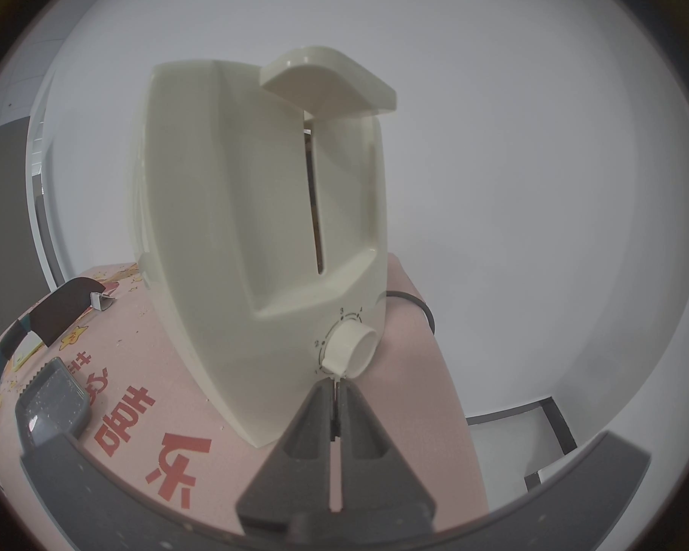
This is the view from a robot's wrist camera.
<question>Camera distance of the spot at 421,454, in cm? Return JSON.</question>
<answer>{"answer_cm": 7.0}</answer>
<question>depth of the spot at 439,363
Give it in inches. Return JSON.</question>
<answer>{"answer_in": 5.1}</answer>
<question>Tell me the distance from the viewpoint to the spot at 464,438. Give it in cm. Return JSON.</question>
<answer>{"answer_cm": 7.8}</answer>
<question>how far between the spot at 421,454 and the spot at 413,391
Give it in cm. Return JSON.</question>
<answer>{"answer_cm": 4.0}</answer>
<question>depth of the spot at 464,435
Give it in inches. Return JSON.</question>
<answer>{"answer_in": 3.2}</answer>
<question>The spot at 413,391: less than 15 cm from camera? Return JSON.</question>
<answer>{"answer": true}</answer>
